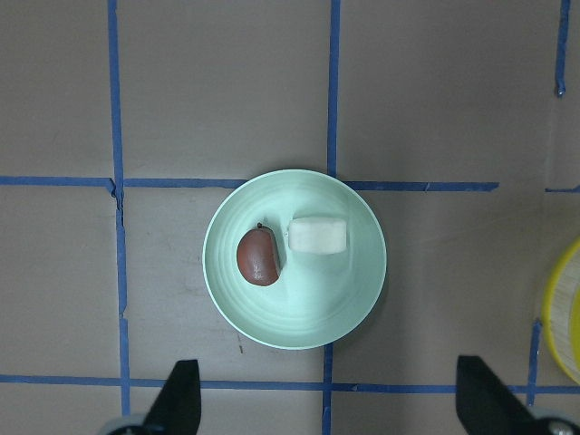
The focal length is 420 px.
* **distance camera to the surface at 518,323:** 49 cm
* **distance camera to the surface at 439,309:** 49 cm
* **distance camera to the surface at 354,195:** 45 cm
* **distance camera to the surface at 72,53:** 46 cm
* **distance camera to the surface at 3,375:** 51 cm
